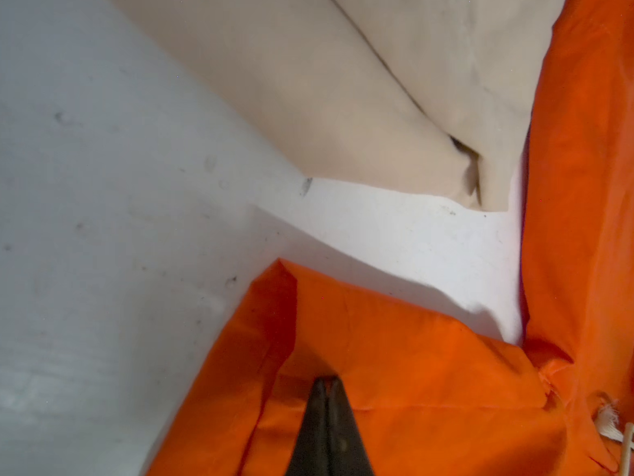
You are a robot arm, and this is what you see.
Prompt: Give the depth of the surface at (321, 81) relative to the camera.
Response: The range from the camera to the surface at (321, 81) is 7.9 cm.

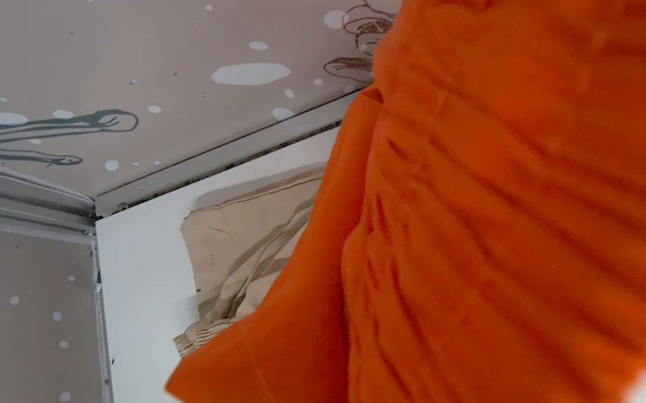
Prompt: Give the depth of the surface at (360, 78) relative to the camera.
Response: The range from the camera to the surface at (360, 78) is 38.7 cm.

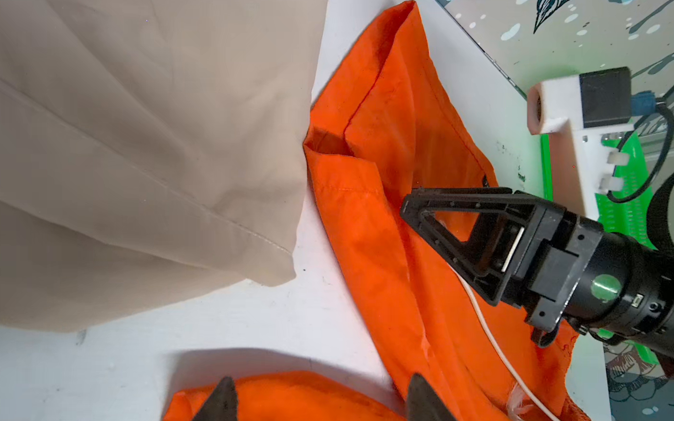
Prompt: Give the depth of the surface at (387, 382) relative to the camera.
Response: The range from the camera to the surface at (387, 382) is 25.3 cm.

